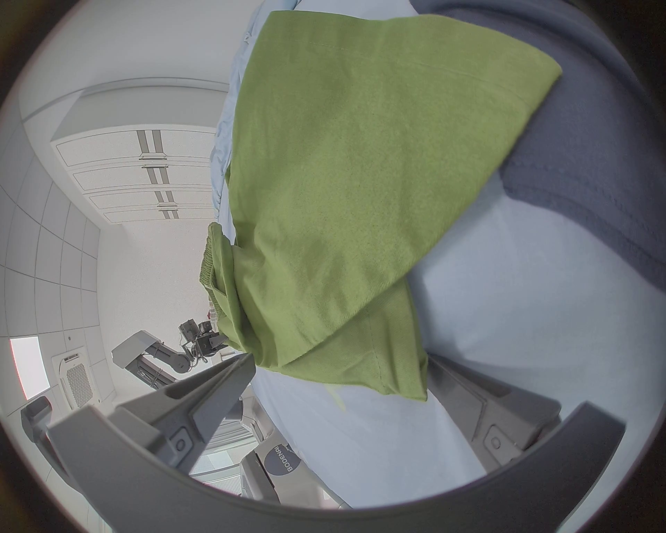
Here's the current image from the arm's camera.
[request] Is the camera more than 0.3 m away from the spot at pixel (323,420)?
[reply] Nope
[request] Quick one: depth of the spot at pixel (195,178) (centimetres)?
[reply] ~131.4 cm
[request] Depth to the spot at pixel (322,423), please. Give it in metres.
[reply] ~0.134 m
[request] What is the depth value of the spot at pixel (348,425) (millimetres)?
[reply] ~103 mm
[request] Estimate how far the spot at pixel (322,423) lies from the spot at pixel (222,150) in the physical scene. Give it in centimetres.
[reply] ~95.4 cm
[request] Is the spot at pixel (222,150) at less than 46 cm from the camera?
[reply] Nope
